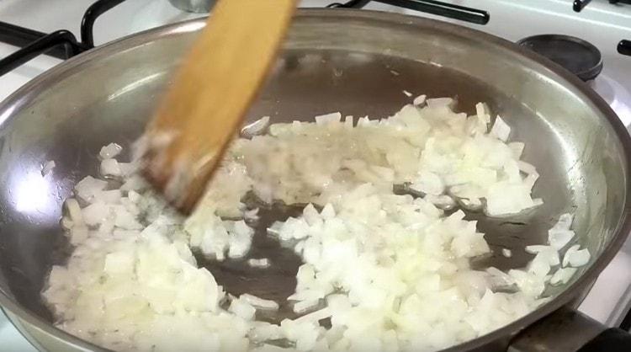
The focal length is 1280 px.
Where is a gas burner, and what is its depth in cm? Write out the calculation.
Location: (568, 53)
Edges: (519, 40), (601, 66)
Span in the image = √((601 - 519)² + (66 - 40)²) = 86 px
Actual span ≈ 5.7 cm
Depth = focal length × actual span / span in the image = 1280 × 5.7 / 86 = 84.8 cm
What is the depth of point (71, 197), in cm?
82.1
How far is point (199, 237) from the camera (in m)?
0.797
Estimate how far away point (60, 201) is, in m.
0.815
